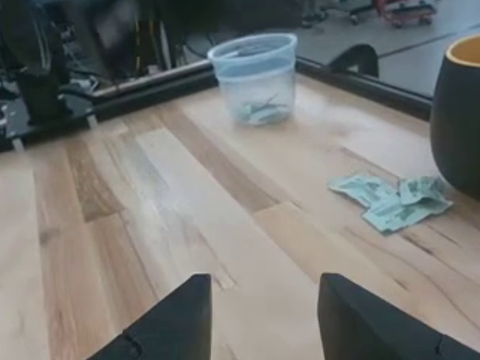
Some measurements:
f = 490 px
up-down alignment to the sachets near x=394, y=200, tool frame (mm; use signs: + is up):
-73
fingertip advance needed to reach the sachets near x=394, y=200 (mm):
266
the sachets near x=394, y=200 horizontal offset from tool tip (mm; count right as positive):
127
